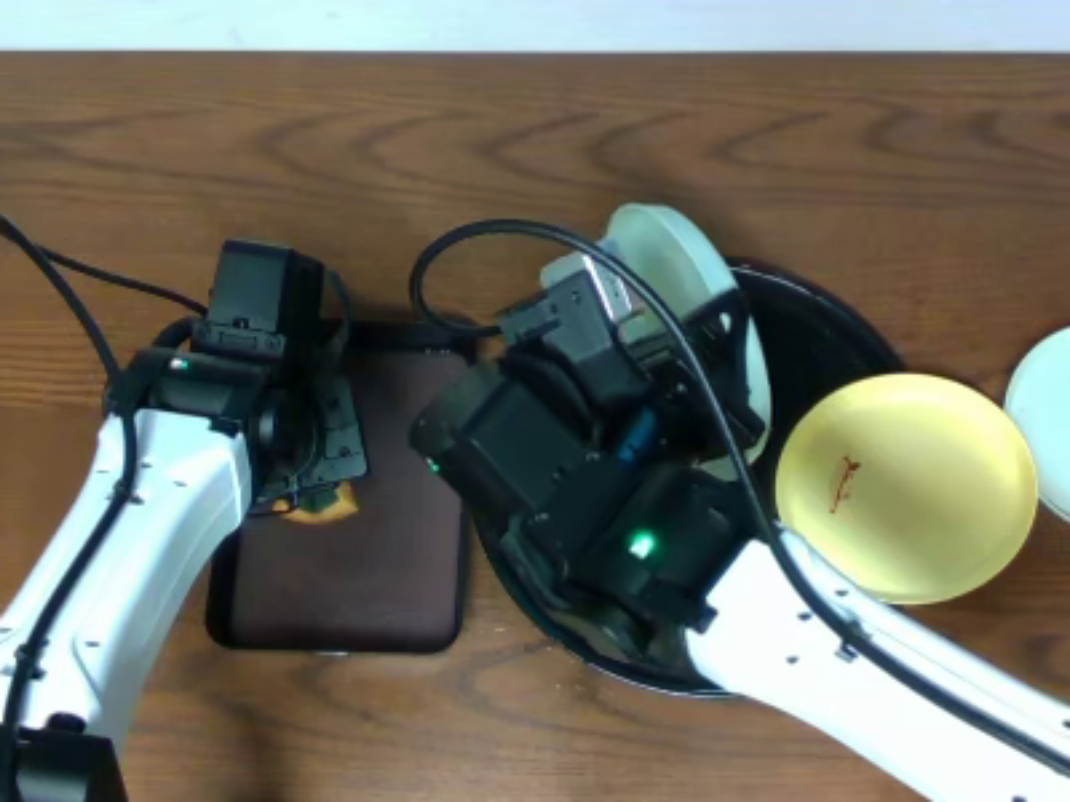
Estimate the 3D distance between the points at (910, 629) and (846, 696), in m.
0.04
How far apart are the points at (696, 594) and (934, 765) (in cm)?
11.1
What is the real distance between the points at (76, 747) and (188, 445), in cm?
16.8
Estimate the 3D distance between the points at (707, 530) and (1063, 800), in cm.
16.7
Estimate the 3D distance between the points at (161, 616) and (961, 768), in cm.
32.5
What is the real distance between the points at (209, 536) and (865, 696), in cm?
29.5
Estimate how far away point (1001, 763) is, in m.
0.43
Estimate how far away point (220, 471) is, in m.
0.56
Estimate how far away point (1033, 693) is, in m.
0.45
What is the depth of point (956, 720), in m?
0.45
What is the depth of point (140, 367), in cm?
59.4
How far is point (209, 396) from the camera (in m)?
0.58
